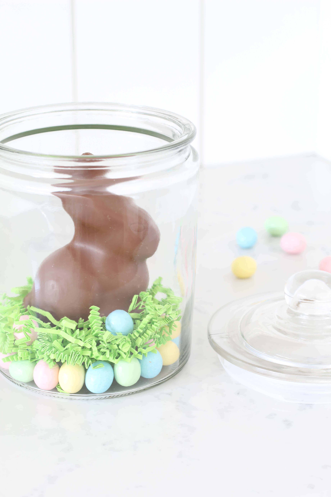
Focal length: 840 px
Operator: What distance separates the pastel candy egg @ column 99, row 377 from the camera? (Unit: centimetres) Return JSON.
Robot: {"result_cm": 64.4}
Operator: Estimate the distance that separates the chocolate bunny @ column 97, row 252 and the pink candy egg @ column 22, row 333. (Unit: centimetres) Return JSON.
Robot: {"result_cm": 8.9}
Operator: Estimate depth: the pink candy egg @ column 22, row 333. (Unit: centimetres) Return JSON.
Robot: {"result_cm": 66.1}
